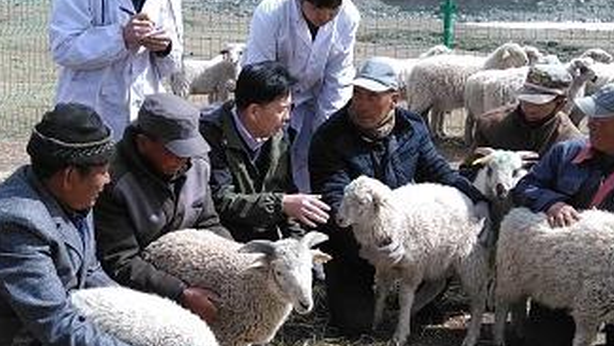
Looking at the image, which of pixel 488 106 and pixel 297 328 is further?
pixel 488 106

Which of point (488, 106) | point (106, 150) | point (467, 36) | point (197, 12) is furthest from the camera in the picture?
point (197, 12)

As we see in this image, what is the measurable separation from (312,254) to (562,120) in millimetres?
2743

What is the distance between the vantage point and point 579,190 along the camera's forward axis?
5596 mm

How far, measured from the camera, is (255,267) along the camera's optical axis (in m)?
4.70

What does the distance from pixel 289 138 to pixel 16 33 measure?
1336 centimetres

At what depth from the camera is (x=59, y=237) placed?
3.90 m

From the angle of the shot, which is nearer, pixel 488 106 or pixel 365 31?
pixel 488 106

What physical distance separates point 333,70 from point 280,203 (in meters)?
1.18

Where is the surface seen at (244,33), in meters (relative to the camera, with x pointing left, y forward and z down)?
(1.28, 21.04, -2.86)

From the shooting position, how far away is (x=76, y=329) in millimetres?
3760

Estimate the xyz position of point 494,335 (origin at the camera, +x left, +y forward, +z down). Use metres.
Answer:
(-1.04, 5.81, 0.91)

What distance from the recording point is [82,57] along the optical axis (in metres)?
4.87

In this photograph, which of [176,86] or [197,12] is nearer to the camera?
[176,86]

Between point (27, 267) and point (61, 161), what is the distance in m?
0.41

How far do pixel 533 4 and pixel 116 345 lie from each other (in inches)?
1098

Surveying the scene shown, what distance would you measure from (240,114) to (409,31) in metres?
17.1

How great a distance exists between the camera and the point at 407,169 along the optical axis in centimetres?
603

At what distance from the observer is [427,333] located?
6.00m

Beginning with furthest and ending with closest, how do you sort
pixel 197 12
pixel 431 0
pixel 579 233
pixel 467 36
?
pixel 431 0 > pixel 197 12 > pixel 467 36 > pixel 579 233

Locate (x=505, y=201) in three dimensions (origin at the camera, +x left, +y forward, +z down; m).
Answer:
(-1.15, 6.06, 0.17)

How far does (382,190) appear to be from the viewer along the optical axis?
5392 millimetres

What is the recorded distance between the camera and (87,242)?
4242 millimetres
